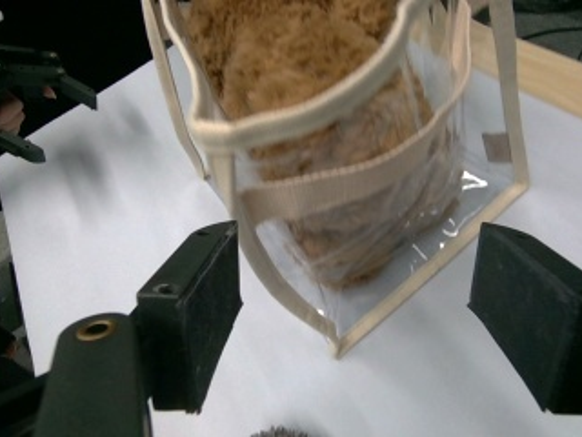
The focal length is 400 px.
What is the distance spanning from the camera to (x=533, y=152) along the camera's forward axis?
0.32 meters

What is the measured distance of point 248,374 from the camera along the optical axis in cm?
29.6

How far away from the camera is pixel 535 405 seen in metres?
0.22

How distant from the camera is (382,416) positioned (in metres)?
0.25

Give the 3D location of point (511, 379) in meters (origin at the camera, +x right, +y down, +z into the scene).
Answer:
(0.138, 0.100, 0.235)

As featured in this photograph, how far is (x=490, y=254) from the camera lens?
91 millimetres

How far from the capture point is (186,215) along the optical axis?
41.0 centimetres

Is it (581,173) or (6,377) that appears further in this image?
(6,377)

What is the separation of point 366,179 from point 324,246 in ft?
0.25

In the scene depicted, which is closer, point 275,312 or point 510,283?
point 510,283

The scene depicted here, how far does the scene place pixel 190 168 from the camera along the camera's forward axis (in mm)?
450

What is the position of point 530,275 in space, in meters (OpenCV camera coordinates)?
(0.047, 0.011, 0.075)

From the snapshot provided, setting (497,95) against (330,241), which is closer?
(330,241)

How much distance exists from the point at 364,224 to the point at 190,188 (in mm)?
255

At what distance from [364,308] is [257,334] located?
86 millimetres

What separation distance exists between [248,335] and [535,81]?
371 millimetres

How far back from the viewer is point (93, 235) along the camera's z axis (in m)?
0.44

